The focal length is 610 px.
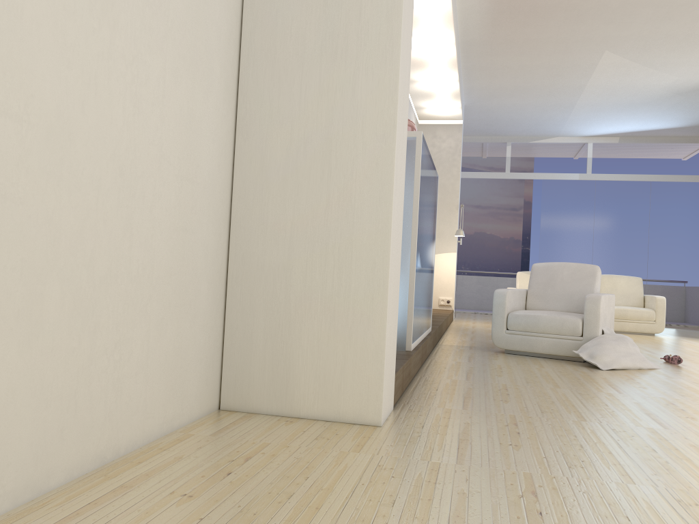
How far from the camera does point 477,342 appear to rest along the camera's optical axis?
631 cm

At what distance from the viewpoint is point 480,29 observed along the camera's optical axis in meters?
7.09

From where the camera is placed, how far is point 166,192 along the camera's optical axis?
83.8 inches

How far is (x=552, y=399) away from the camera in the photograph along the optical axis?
331 cm

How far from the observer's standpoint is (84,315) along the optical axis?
172 centimetres

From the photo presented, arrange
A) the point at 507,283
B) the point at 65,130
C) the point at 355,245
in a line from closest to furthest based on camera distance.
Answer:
1. the point at 65,130
2. the point at 355,245
3. the point at 507,283

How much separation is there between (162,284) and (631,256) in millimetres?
11264

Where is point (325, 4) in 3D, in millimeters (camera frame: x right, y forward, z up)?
(-102, 2611, 1112)

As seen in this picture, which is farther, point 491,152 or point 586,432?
point 491,152

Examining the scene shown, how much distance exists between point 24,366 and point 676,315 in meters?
12.2

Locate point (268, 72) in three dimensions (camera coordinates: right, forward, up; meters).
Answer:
(-0.35, 2.65, 0.83)

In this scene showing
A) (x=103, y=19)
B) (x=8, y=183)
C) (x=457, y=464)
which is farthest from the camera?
(x=457, y=464)

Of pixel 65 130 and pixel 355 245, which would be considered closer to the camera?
pixel 65 130

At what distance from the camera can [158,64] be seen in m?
2.04

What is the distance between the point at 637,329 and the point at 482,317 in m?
2.87

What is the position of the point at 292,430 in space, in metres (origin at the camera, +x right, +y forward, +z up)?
(-0.22, 2.36, -0.66)

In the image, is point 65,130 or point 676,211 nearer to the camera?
point 65,130

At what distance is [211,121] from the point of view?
8.04 ft

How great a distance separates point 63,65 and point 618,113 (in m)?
10.3

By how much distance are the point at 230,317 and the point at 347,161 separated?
2.79 ft

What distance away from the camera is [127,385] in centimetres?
195

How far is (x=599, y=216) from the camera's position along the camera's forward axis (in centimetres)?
1176

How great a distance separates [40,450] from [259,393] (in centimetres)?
113
